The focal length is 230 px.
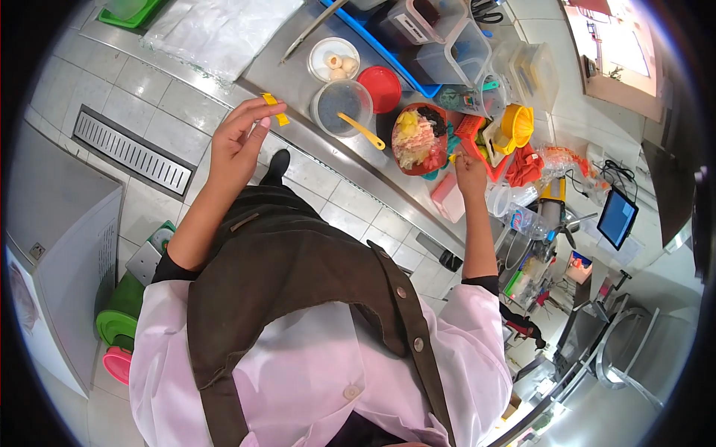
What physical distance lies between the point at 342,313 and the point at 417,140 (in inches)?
16.20

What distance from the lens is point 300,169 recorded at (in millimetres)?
1224

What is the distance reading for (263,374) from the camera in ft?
0.44

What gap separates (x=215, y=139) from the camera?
0.20 meters

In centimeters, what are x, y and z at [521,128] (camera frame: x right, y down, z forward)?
(46.8, -28.2, 50.3)

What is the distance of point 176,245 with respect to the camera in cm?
22.6

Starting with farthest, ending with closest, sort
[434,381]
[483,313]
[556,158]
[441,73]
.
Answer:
[556,158] → [441,73] → [483,313] → [434,381]

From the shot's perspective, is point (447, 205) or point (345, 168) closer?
point (345, 168)

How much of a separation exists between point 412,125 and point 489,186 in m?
0.35

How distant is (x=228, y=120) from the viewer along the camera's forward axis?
207mm

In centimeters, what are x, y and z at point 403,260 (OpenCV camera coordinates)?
(38.6, 31.2, 202.4)

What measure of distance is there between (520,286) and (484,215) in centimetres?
163.2

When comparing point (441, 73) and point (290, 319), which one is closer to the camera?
point (290, 319)

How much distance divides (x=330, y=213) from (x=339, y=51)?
1159 mm

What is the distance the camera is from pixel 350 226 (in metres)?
1.57

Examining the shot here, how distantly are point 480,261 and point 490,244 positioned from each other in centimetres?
3.7

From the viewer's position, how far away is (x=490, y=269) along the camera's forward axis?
38.2 cm

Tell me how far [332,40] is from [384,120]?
21.9cm

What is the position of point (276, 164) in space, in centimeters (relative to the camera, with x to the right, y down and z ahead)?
(-44.1, -31.9, 112.6)

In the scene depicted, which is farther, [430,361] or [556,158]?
[556,158]

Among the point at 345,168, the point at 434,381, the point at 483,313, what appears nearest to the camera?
the point at 434,381

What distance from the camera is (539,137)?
63.1cm

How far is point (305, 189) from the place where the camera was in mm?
1349
